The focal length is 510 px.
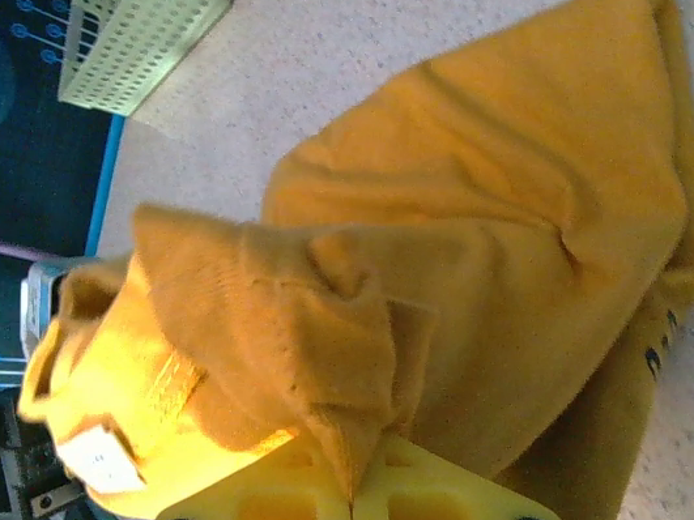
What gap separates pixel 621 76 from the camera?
0.606ft

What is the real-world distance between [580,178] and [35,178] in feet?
2.428

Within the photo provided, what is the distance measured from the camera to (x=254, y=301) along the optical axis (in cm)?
8.6

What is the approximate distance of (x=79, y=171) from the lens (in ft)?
2.432

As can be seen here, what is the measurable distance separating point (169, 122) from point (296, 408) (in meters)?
0.547

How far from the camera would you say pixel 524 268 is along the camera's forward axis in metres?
0.173

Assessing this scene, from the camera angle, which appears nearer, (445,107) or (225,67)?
(445,107)

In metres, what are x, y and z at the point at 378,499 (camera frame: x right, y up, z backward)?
(0.004, -0.032, -0.067)

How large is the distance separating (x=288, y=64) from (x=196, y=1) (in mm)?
159

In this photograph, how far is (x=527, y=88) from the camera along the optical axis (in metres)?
0.207

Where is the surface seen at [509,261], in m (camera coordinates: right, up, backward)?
(0.055, -0.001, -0.174)

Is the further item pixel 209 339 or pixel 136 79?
pixel 136 79

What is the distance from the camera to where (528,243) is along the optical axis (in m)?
0.179

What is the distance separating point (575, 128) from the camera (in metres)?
0.191

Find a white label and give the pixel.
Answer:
(102,459)

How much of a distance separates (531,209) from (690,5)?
93 mm

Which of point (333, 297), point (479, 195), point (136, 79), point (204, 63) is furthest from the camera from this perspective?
point (136, 79)

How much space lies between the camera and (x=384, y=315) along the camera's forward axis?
84 millimetres
